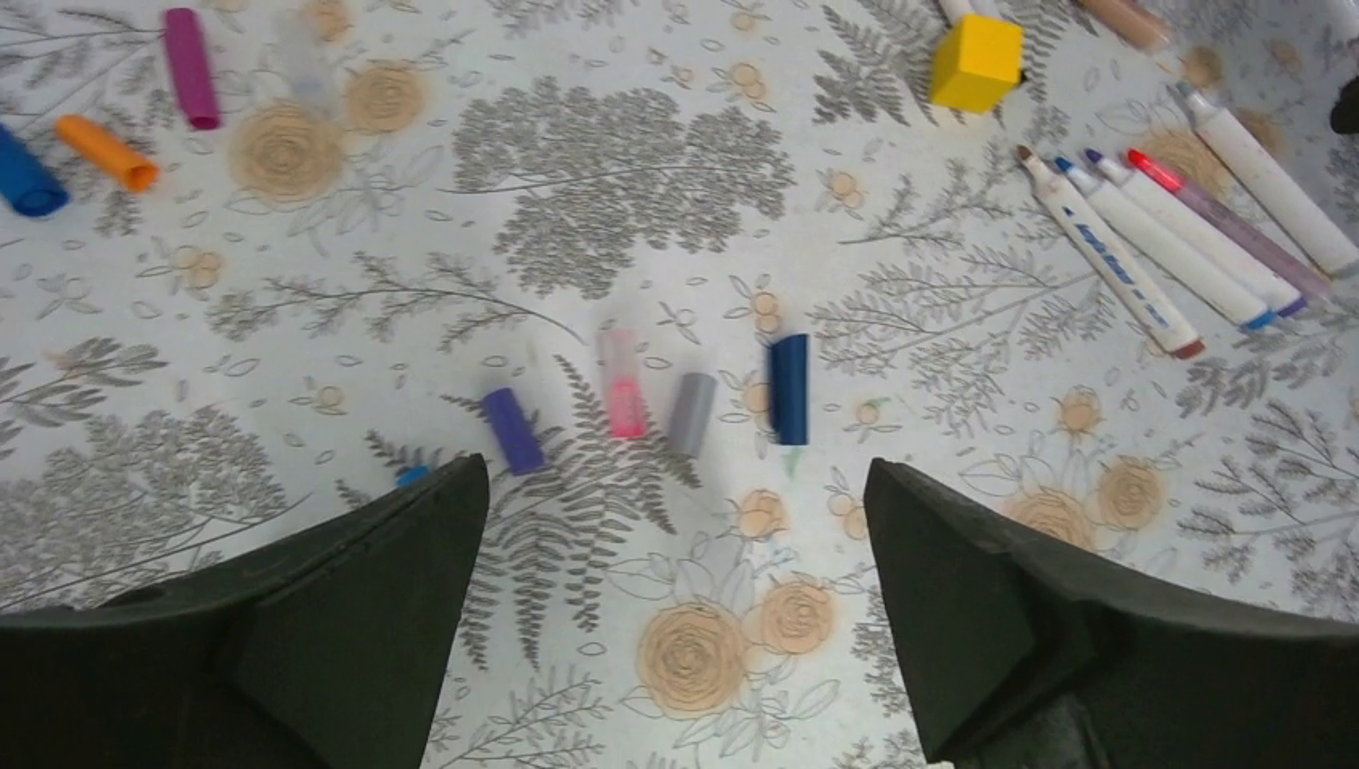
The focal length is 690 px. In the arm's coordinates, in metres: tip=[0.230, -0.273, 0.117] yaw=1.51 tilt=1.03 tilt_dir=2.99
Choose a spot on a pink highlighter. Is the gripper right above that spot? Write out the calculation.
Pink highlighter: at (625, 404)
Spot straight below the gripper: (635, 486)
Offset right in the picture ~ -0.005 m
Offset up in the picture ~ 0.029 m
Picture right, in the arm's axes = (cos(yaw), sin(yaw)) = (cos(1.51), sin(1.51)) = (0.061, 0.998)
Picture up, in the arm's axes = (-sin(yaw), cos(yaw)) = (-0.998, 0.061)
Move = offset right * picture right + offset up * picture up = -0.005 * (0.061, 0.998) + 0.029 * (-0.998, 0.061) = (-0.029, -0.003) m
Target = tip + move = (0.230, -0.273) + (-0.029, -0.003) = (0.201, -0.276) m
Length of the move = sqrt((-0.029)**2 + (-0.003)**2) = 0.029 m
Lined up (within 0.02 m)? 0.029 >= 0.02, so no
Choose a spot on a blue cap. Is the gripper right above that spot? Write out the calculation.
Blue cap: at (507, 420)
Spot straight below the gripper: (635, 486)
Offset right in the picture ~ -0.046 m
Offset up in the picture ~ 0.023 m
Picture right, in the arm's axes = (cos(yaw), sin(yaw)) = (cos(1.51), sin(1.51)) = (0.061, 0.998)
Picture up, in the arm's axes = (-sin(yaw), cos(yaw)) = (-0.998, 0.061)
Move = offset right * picture right + offset up * picture up = -0.046 * (0.061, 0.998) + 0.023 * (-0.998, 0.061) = (-0.026, -0.045) m
Target = tip + move = (0.230, -0.273) + (-0.026, -0.045) = (0.204, -0.318) m
Length of the move = sqrt((-0.026)**2 + (-0.045)**2) = 0.052 m
Lined up (within 0.02 m)? 0.052 >= 0.02, so no
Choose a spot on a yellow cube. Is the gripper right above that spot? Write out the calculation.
Yellow cube: at (978, 56)
Spot straight below the gripper: (635, 486)
Offset right in the picture ~ 0.129 m
Offset up in the picture ~ 0.166 m
Picture right, in the arm's axes = (cos(yaw), sin(yaw)) = (cos(1.51), sin(1.51)) = (0.061, 0.998)
Picture up, in the arm's axes = (-sin(yaw), cos(yaw)) = (-0.998, 0.061)
Move = offset right * picture right + offset up * picture up = 0.129 * (0.061, 0.998) + 0.166 * (-0.998, 0.061) = (-0.158, 0.139) m
Target = tip + move = (0.230, -0.273) + (-0.158, 0.139) = (0.072, -0.134) m
Length of the move = sqrt((-0.158)**2 + 0.139**2) = 0.210 m
Lined up (within 0.02 m)? 0.210 >= 0.02, so no
